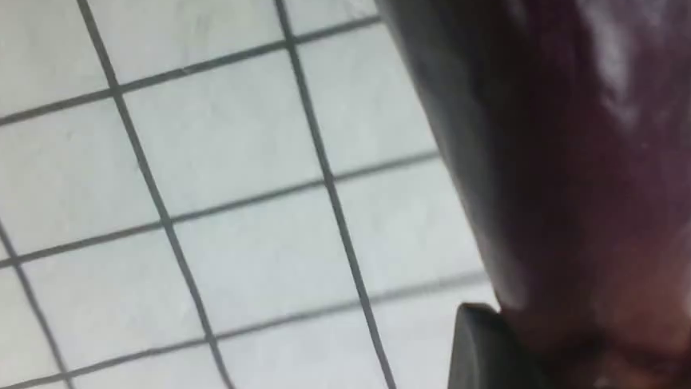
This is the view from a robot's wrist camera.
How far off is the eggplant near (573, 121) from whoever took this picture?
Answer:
approximately 7.6cm
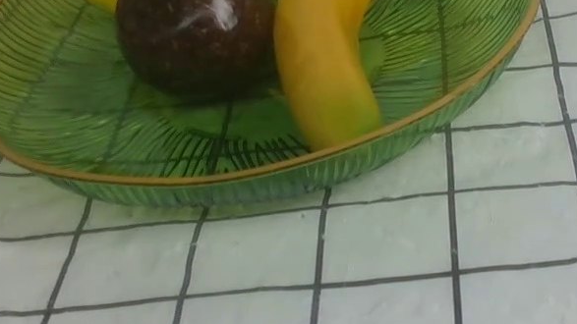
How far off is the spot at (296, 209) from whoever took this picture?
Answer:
approximately 34.4cm
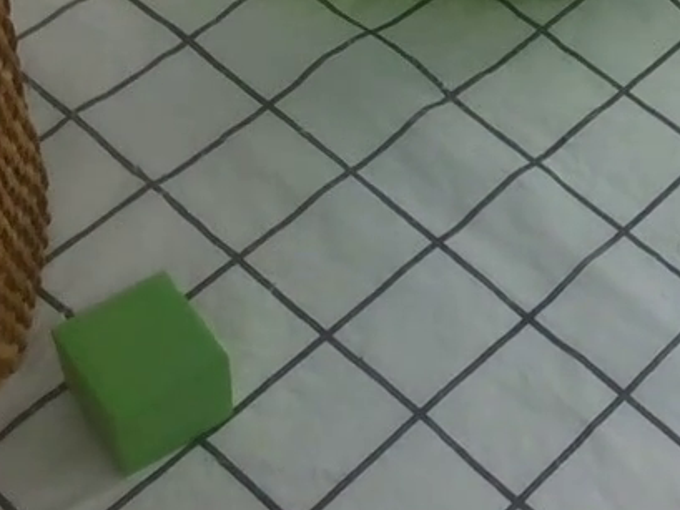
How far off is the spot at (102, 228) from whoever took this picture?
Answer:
approximately 50.9cm
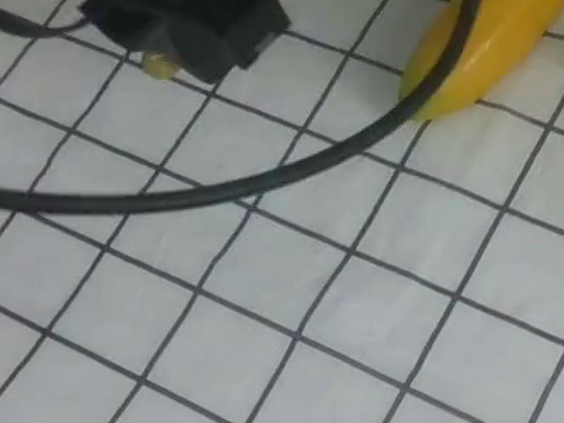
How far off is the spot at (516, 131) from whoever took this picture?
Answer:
approximately 50.5cm
